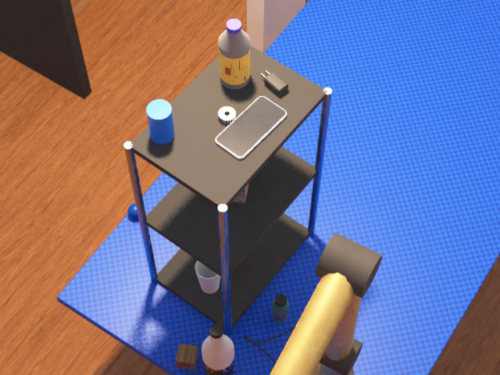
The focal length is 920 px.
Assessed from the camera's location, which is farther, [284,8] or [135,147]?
[284,8]

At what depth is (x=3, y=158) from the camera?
3410 mm

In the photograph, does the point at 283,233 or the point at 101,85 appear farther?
the point at 101,85

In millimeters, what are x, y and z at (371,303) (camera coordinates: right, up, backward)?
(317, -303, -2415)

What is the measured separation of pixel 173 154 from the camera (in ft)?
6.221

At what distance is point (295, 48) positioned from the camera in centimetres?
286.6

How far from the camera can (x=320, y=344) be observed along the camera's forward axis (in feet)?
5.345

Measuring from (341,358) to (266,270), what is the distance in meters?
0.424

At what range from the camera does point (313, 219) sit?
243.7 cm

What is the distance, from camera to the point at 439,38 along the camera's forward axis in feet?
9.477

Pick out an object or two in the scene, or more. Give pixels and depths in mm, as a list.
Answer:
- bottle (218,353): 2111 mm
- cylinder (160,121): 1842 mm

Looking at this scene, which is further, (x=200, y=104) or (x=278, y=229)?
(x=278, y=229)

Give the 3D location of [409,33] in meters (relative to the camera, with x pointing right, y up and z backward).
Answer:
(0.501, 0.484, -2.900)

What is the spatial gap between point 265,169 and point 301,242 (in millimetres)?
334

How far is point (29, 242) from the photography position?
3.227 meters

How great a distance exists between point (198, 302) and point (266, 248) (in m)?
0.238

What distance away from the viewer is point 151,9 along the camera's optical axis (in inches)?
149.42

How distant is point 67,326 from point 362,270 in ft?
5.468
